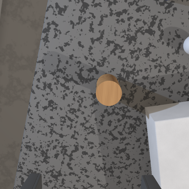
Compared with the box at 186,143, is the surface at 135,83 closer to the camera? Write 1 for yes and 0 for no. 0
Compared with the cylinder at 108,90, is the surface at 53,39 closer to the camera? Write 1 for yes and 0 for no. 0
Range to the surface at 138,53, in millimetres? 303 millimetres from the camera.
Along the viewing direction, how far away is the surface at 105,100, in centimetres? That's 26.5 centimetres.
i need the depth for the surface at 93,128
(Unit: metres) Around 0.334 metres.
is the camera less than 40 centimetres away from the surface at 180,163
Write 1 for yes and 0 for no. 1
